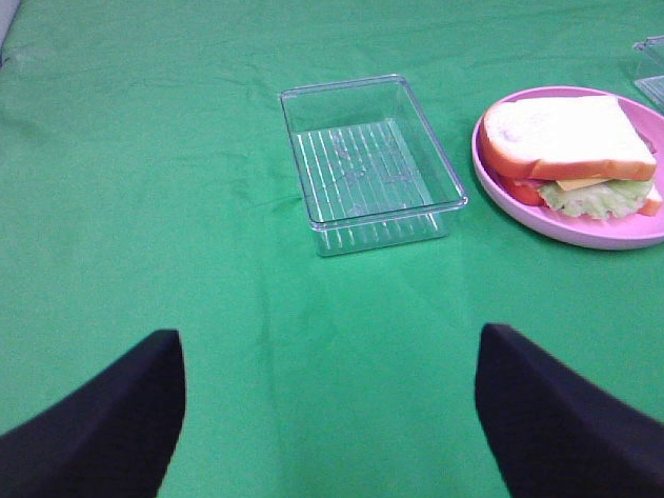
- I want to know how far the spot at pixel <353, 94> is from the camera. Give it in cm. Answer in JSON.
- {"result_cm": 54}
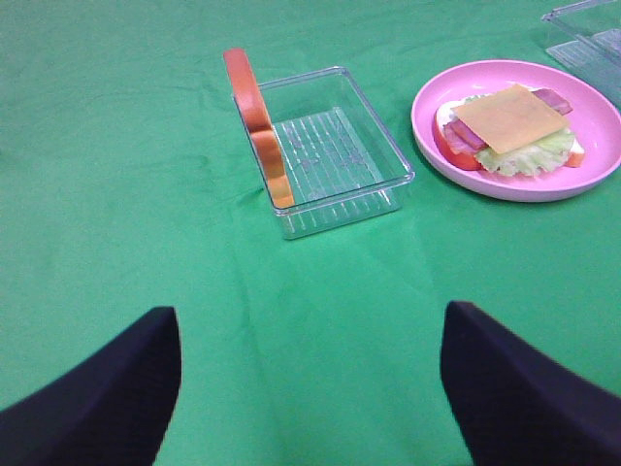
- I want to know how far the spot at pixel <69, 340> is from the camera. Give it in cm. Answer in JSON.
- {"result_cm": 39}
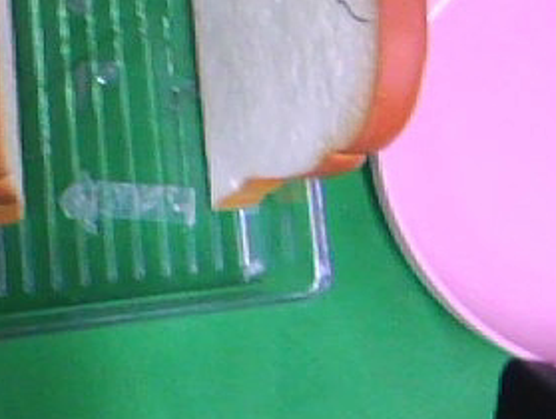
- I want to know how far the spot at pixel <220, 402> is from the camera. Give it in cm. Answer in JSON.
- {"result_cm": 40}
